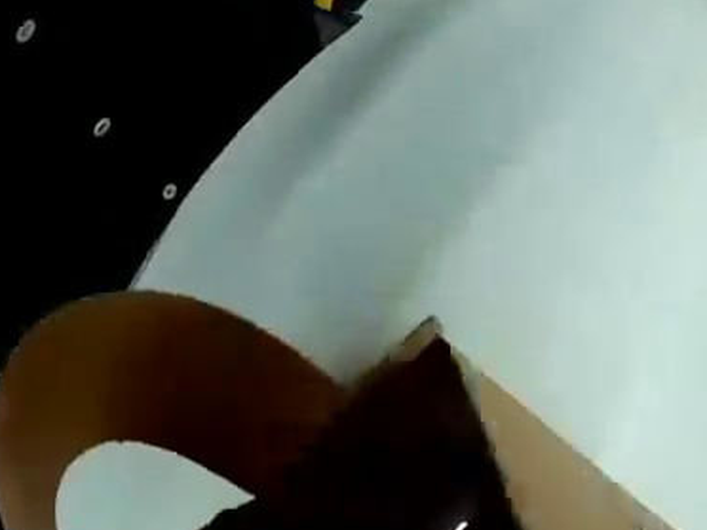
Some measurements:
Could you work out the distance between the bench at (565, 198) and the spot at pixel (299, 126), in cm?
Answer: 13.8 cm.
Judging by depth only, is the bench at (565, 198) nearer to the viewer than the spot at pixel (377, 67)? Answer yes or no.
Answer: Yes.
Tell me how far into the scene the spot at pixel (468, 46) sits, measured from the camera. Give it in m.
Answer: 0.198 m.
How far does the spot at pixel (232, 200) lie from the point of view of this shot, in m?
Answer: 0.201 m.
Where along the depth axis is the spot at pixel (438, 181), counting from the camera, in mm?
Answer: 180 mm.
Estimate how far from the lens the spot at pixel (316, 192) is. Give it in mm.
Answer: 191 mm.
